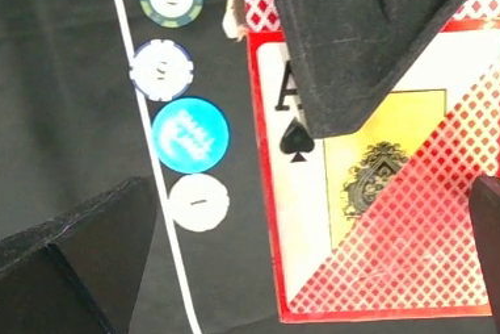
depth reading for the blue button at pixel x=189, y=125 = 37 cm
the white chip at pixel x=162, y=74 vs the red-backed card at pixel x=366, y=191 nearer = the red-backed card
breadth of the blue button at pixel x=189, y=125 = 5 cm
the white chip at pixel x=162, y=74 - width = 4 cm
